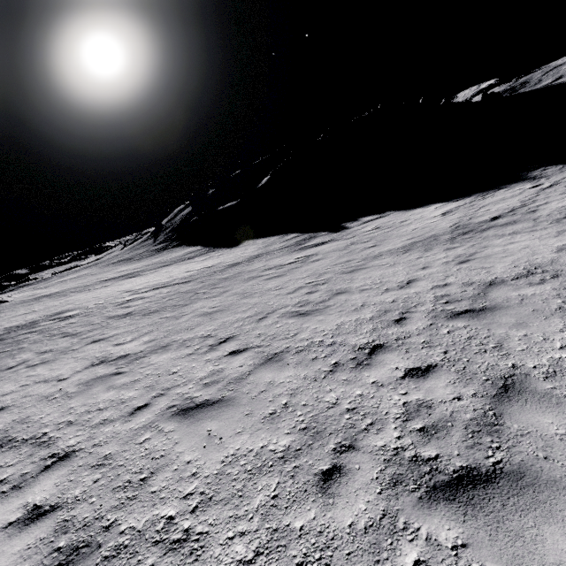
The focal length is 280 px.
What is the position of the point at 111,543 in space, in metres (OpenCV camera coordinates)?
(-1.91, 2.91, 3.16)

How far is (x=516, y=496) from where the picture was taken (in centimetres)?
269

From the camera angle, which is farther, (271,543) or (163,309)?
(163,309)

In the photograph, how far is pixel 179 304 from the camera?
13.3 m

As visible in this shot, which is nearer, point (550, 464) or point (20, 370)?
point (550, 464)

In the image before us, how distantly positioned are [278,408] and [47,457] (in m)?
4.09

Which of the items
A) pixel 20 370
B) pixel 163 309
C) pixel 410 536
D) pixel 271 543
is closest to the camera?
pixel 410 536

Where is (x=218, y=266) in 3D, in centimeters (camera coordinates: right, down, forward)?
(-496, -127, 2189)

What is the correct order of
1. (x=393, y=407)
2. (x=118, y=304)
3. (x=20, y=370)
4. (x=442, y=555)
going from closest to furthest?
(x=442, y=555), (x=393, y=407), (x=20, y=370), (x=118, y=304)

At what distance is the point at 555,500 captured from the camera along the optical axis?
8.48 feet

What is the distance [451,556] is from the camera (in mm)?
2381

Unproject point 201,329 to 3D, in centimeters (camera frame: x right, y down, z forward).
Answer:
(-269, 153, 930)

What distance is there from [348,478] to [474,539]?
1204mm

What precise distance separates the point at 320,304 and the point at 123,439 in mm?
5947

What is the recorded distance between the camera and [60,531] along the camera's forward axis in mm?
3459

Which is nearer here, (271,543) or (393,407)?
(271,543)

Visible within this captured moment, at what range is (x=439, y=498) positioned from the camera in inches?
111

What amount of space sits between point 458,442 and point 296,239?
73.8 feet

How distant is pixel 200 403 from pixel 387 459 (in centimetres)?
341

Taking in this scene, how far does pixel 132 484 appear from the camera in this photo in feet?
12.7

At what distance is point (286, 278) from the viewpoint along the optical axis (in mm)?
13328

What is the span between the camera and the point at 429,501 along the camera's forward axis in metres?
2.82

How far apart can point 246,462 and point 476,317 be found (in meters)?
5.28
